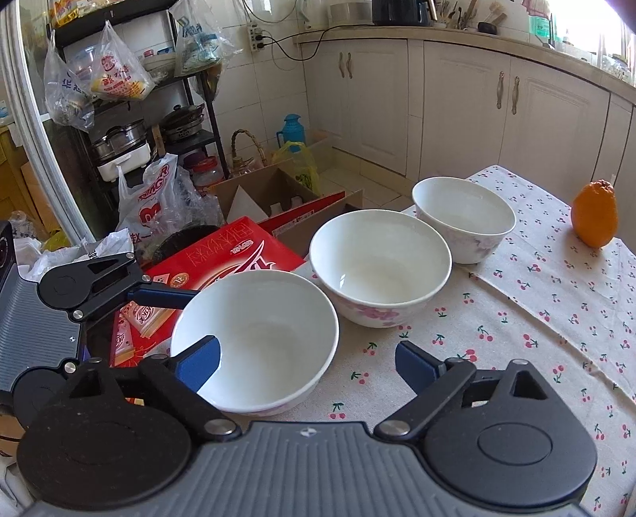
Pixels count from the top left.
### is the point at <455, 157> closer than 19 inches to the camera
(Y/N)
N

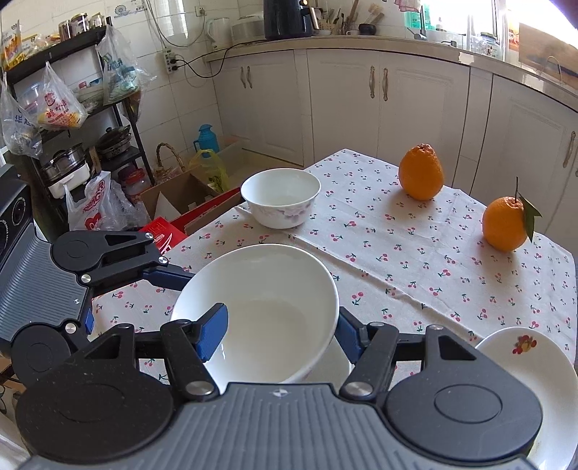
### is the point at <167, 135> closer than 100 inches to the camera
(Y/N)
Y

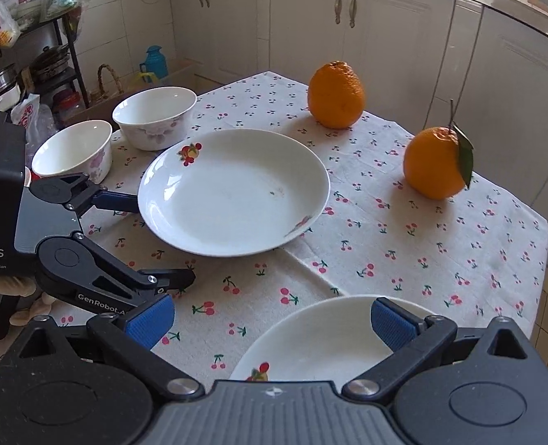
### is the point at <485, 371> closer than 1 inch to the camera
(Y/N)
N

